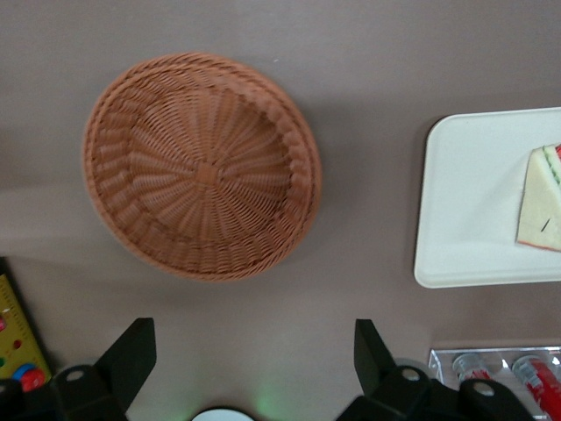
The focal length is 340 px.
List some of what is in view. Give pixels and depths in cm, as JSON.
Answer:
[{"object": "tray", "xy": [473, 211], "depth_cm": 48.7}, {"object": "basket", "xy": [202, 167], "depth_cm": 45.1}, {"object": "sandwich", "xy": [543, 202], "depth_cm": 47.7}]

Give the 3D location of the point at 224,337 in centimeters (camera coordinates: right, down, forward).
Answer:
(-10.2, 21.5, 59.7)

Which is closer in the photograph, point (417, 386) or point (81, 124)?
point (417, 386)

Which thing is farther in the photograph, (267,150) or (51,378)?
(51,378)

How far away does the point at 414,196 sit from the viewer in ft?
1.577

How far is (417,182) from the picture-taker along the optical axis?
47.2 cm

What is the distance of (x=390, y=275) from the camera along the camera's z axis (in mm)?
537

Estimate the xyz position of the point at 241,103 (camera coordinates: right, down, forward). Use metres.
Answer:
(-0.051, -0.137, 0.416)

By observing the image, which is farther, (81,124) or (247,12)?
(81,124)

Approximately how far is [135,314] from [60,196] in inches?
8.93

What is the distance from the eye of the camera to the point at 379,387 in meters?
0.099

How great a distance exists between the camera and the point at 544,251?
514 millimetres

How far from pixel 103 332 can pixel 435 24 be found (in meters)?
0.685

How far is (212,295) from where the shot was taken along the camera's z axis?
559mm

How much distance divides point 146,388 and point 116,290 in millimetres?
235

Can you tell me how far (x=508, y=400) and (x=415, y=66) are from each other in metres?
0.404

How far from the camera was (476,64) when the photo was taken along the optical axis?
16.03 inches

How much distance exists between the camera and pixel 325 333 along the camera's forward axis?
0.591 metres
